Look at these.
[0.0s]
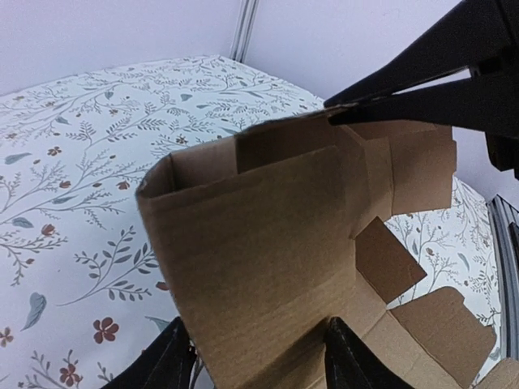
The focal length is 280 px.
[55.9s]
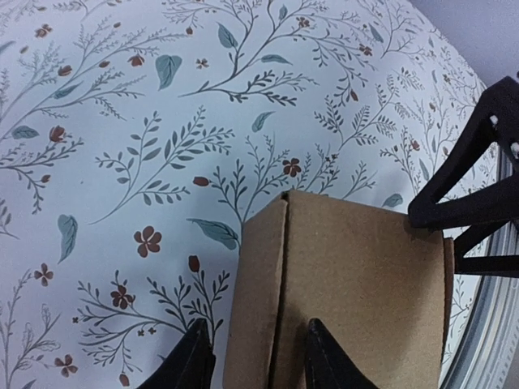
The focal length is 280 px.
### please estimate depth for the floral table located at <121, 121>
approx. 16.0 cm

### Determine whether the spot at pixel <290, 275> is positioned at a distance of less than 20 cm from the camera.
yes

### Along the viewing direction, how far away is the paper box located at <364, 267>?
approx. 11.2 cm

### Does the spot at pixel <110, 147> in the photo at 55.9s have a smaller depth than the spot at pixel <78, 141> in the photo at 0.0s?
yes

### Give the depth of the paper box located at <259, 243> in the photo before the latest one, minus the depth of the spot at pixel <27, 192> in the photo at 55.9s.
-6.1 cm

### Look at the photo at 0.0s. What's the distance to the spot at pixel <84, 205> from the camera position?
approx. 19.6 cm

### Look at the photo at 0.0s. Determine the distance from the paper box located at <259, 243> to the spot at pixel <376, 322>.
approx. 14.9 cm

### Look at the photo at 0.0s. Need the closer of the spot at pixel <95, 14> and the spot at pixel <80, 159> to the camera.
the spot at pixel <80, 159>

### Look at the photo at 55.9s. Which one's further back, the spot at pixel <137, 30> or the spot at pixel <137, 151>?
the spot at pixel <137, 30>

